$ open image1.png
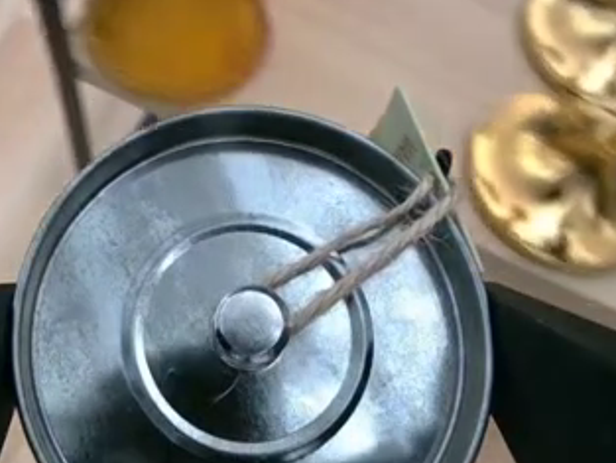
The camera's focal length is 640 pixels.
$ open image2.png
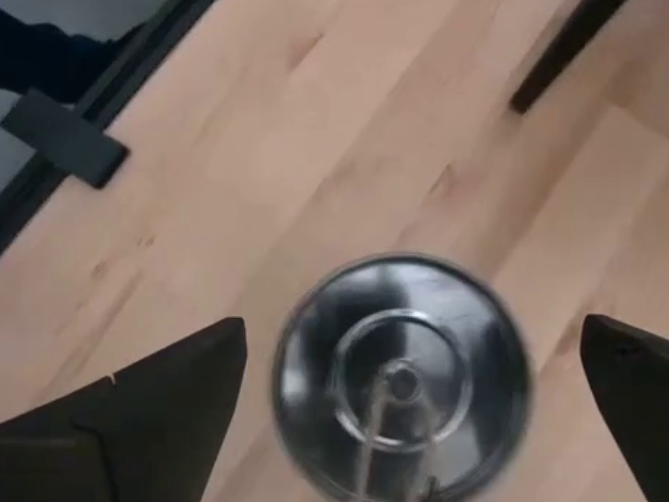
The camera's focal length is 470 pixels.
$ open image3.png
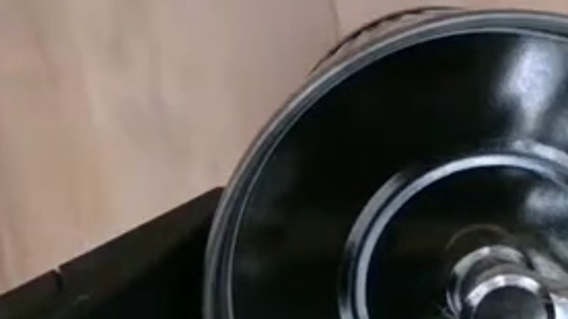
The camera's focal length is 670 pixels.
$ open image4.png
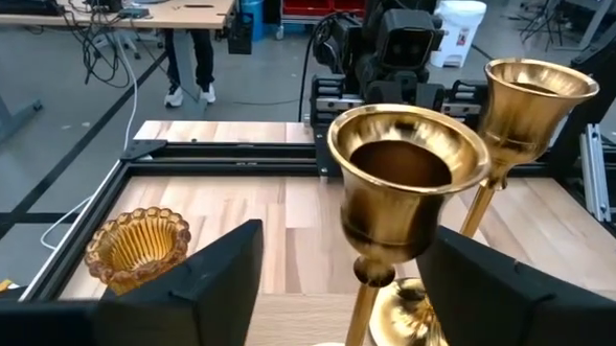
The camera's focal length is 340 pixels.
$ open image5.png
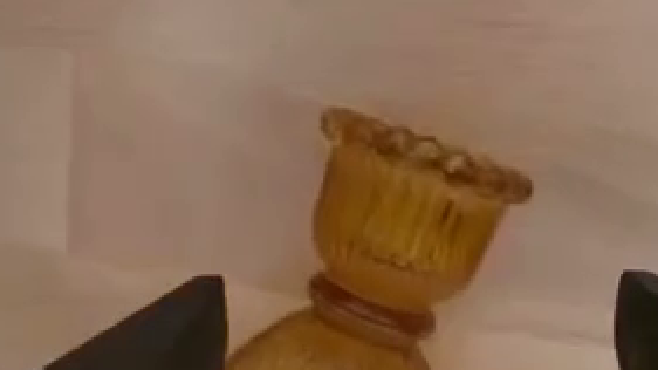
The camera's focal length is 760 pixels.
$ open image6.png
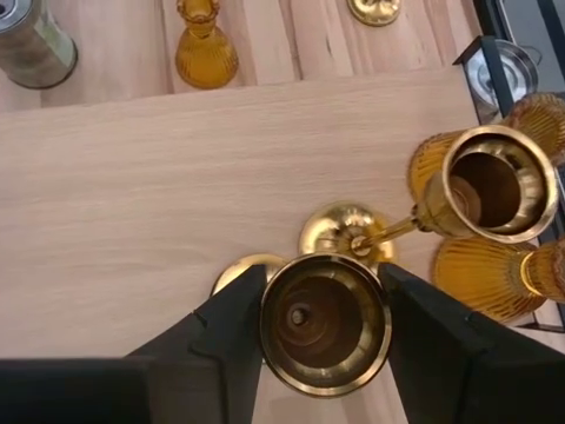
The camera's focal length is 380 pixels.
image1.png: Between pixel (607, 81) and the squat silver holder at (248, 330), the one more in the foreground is the squat silver holder at (248, 330).
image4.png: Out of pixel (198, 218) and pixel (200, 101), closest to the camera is pixel (198, 218).
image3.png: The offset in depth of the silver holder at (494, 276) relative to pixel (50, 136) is -0.182 m.
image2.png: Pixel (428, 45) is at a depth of 0.245 m.
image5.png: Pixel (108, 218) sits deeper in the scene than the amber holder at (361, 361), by 0.035 m.
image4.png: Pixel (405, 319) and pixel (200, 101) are 2.524 m apart.
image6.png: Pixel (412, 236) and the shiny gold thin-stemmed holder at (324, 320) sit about 0.185 m from each other.
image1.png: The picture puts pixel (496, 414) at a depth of 0.105 m.
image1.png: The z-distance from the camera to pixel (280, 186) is 0.109 m.
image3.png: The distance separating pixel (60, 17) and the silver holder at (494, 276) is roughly 0.214 m.
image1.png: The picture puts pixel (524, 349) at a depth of 0.097 m.
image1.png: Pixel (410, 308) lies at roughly 0.107 m from the camera.
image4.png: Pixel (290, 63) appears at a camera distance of 3.548 m.
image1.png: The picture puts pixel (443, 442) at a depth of 0.102 m.
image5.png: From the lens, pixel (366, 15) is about 0.150 m away.
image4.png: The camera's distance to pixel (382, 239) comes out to 0.077 m.
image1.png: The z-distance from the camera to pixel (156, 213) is 0.104 m.
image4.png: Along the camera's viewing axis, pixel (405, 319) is 0.198 m out.
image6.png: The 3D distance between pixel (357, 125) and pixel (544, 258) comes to 0.145 m.
